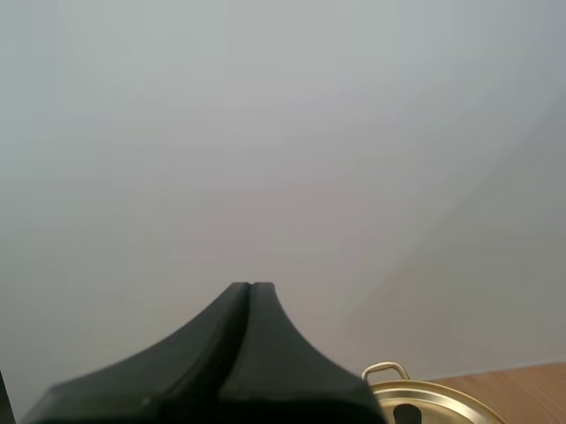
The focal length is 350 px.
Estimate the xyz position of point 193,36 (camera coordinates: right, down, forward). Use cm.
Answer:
(-12.9, -23.5, 45.9)

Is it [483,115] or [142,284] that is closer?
[483,115]

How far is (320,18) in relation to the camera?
452mm

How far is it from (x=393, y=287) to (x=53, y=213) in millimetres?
500

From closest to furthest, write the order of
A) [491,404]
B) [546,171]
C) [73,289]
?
[491,404]
[546,171]
[73,289]

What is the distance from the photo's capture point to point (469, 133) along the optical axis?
45.6cm

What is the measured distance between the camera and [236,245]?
486mm

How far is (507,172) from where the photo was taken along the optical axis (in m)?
0.458

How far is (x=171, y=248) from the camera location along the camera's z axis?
49.1 centimetres

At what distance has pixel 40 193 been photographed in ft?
1.621

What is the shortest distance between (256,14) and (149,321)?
45.9cm

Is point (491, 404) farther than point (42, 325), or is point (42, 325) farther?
point (42, 325)

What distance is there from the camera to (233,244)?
1.595ft

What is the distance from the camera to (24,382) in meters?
0.528

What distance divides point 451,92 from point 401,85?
0.066 m

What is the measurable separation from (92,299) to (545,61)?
71.0 centimetres

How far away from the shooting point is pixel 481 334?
1.578ft

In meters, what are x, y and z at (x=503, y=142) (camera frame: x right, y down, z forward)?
(0.286, -0.091, 0.455)

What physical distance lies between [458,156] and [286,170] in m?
0.231

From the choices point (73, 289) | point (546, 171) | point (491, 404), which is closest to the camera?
point (491, 404)

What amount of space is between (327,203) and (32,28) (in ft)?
1.543

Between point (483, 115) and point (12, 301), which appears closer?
point (483, 115)

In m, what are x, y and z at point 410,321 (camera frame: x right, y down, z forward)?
(0.172, 0.157, 0.485)
